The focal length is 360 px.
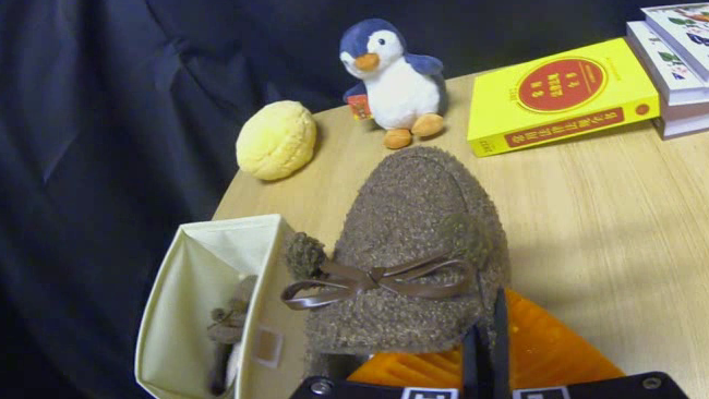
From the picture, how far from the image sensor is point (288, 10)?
28.47 inches

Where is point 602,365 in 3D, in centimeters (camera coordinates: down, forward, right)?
(6.0, 7.6, 6.4)

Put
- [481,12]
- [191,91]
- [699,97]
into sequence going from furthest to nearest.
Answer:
[191,91], [481,12], [699,97]

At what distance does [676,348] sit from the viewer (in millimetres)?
197

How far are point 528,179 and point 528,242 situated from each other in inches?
3.97

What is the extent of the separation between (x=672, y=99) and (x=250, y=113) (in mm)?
1055

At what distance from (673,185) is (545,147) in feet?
0.59

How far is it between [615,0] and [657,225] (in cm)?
49.3

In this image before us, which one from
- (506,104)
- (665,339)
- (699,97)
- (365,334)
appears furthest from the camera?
(506,104)

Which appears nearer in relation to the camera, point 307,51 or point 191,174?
point 307,51

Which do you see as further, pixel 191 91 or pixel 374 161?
pixel 191 91

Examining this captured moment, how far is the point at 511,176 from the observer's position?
1.369ft

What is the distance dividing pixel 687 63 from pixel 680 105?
90 mm

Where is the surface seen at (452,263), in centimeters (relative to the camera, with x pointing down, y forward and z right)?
(2.8, 13.0, 3.5)

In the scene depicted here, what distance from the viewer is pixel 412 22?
63.3 cm

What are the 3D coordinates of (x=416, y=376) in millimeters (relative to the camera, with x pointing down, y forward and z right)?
(60, 94, 13)

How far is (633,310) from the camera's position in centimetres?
24.4

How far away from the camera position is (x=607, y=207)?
1.040 feet

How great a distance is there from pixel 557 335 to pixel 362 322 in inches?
2.61

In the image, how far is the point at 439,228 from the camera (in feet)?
0.48

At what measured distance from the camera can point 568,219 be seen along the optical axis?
1.106 ft

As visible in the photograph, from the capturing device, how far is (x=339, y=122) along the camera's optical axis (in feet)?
2.33

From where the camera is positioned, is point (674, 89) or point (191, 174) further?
point (191, 174)
